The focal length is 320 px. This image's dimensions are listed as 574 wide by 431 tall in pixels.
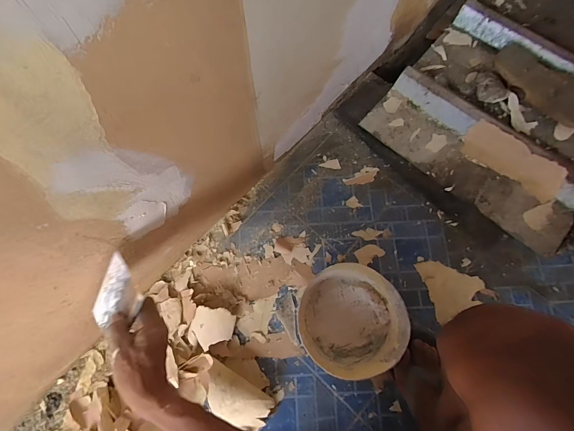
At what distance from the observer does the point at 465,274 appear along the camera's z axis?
64.4 centimetres

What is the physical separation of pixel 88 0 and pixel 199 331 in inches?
20.25

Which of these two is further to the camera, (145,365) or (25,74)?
(145,365)

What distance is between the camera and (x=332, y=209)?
2.229 ft

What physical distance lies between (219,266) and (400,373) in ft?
1.278

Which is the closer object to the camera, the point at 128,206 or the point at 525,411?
the point at 525,411

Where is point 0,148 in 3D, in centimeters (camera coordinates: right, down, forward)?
(-21.6, -5.0, 24.0)

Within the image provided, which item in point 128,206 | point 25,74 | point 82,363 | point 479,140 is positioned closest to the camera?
point 25,74

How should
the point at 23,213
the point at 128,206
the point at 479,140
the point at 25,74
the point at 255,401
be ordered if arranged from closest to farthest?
the point at 25,74 < the point at 23,213 < the point at 128,206 < the point at 255,401 < the point at 479,140

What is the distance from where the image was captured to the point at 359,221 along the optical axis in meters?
0.672

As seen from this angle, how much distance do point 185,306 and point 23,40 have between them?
0.498 meters

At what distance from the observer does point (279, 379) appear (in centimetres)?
58.6

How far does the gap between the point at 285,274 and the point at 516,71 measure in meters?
0.677

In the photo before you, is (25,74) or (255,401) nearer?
(25,74)

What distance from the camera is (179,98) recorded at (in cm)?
35.1

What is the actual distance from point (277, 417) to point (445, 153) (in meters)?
0.630

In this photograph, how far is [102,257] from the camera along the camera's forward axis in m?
0.434

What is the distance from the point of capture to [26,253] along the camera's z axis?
332 millimetres

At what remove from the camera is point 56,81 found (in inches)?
9.40

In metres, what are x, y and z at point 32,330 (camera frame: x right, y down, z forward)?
(-0.345, 0.155, 0.432)

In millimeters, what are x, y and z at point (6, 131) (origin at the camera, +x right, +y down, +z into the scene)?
(-207, -62, 236)

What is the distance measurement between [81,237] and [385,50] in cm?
74.5

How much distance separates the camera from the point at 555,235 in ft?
2.175
